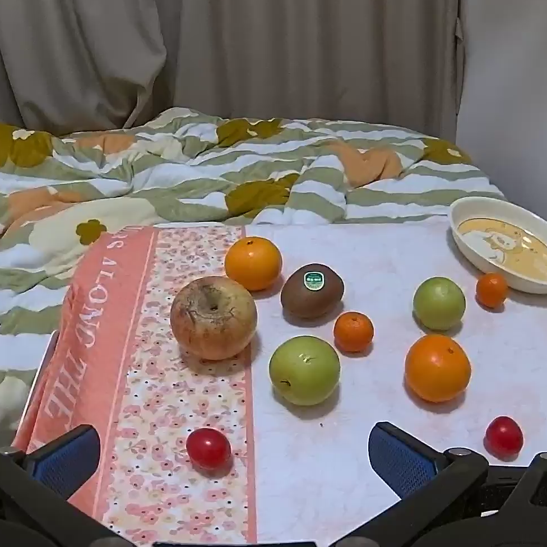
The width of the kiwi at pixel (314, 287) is 6 cm.
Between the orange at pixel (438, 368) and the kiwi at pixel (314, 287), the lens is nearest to the orange.
